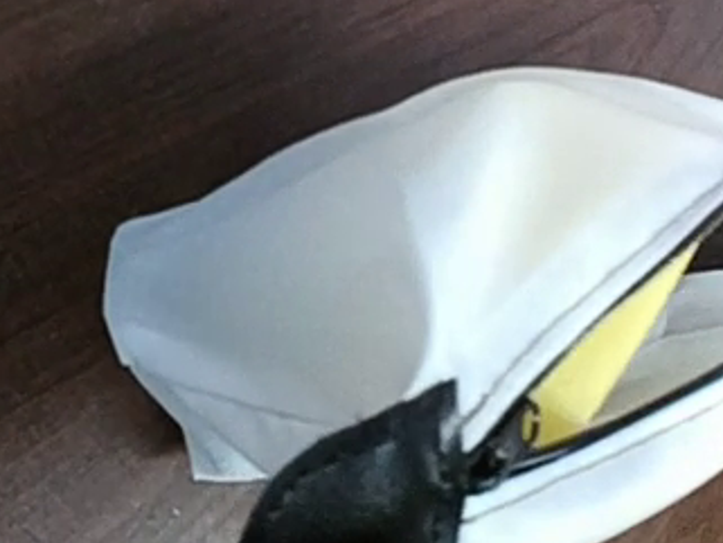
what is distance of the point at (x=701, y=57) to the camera Roughly 36 cm
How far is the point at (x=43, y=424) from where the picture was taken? Roughly 16 cm
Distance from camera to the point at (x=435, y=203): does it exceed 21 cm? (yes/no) No
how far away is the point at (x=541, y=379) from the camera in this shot Roughly 11 cm
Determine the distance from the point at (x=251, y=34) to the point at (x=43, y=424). Roughly 12 cm
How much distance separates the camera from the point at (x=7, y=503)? Roughly 16 cm
